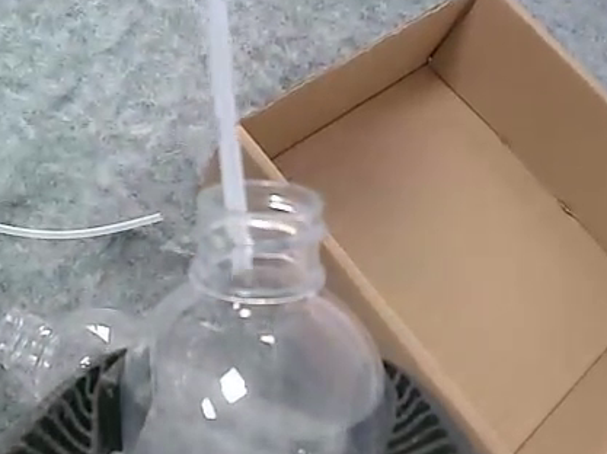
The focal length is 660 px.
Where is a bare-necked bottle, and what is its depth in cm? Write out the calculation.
Pixel: (254, 384)
Opposite edges: (123, 394), (383, 394)
Size in the image = 383 - 123 = 260 px
Actual size ≈ 4.7 cm
Depth = focal length · actual size / size in the image = 660 · 4.7 / 260 = 11.9 cm
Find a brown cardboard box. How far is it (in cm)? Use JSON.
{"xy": [513, 251], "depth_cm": 29.1}
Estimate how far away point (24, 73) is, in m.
0.273
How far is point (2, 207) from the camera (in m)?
0.247
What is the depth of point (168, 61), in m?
0.291
